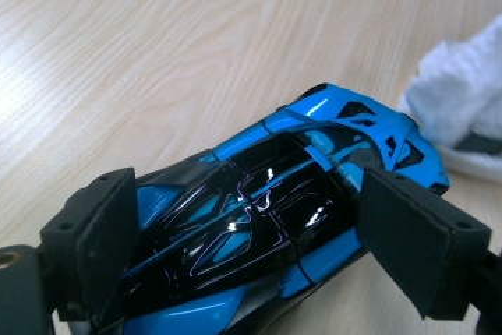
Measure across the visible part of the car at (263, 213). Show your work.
Actual size: about 5.4 cm
Edge pixels: (227, 141), (306, 295)
Apparent size = sqrt((306 - 227)^2 + (295 - 141)^2) = 173 px
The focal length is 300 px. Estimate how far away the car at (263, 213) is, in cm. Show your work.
Depth = focal length * actual size / apparent size = 300 * 5.4 / 173 = 9.4 cm
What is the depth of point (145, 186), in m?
0.10
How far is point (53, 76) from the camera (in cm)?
18.1
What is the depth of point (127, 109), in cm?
16.5
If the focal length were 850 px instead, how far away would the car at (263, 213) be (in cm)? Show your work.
Depth = focal length * actual size / apparent size = 850 * 5.4 / 173 = 26.5 cm
